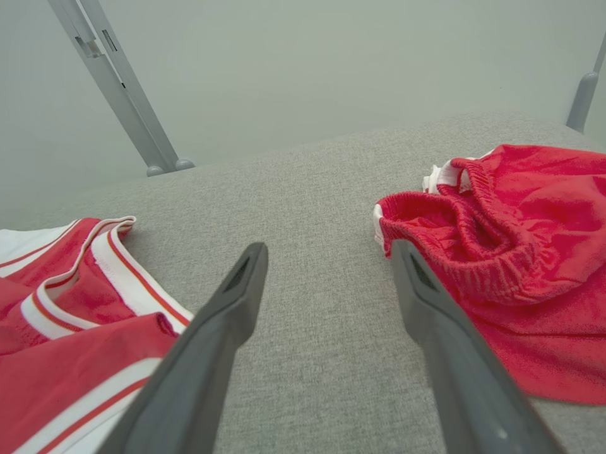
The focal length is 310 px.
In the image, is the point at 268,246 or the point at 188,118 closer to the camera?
the point at 268,246

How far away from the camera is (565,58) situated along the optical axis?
2.077ft

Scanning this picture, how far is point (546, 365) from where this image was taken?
0.13 metres

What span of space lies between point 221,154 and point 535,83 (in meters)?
0.73

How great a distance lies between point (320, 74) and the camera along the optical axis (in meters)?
0.61

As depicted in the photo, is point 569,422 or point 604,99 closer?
point 569,422

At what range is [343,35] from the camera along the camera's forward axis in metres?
0.57

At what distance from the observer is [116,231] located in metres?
0.23

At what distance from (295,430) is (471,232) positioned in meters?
0.13

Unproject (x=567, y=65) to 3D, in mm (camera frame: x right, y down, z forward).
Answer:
(593, -362, 644)

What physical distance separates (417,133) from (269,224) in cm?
20.4

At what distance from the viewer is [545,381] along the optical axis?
0.13 meters

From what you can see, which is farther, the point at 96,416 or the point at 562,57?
the point at 562,57

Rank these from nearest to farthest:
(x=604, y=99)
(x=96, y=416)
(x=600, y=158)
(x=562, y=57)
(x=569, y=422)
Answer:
(x=569, y=422) → (x=96, y=416) → (x=600, y=158) → (x=562, y=57) → (x=604, y=99)

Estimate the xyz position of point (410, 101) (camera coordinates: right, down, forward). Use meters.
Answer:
(0.235, -0.276, 0.665)

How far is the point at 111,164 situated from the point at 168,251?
0.58 meters

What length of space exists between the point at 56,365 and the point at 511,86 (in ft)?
2.85

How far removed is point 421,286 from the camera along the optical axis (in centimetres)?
8.5

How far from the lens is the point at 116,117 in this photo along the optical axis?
0.64 meters

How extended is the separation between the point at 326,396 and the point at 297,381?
0.64 inches

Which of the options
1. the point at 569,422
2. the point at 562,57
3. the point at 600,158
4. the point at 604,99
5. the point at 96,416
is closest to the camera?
the point at 569,422

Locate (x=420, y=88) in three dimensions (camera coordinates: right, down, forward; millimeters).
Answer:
(251, -297, 649)

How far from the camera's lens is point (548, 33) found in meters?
0.60
